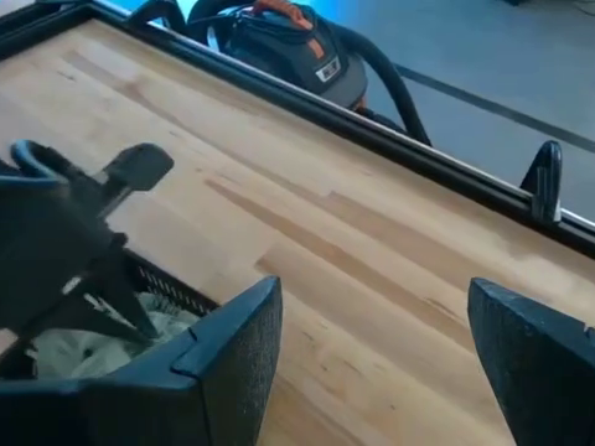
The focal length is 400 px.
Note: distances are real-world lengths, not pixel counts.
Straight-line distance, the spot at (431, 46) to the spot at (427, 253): 210.7 cm.
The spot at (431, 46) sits 211.3 cm from the camera.
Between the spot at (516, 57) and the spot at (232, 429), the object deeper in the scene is the spot at (516, 57).
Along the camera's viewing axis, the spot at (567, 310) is 31.0 cm out.
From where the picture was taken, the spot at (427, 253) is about 35.8 cm away.
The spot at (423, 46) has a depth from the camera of 212.0 cm.
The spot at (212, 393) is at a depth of 6.5 cm.
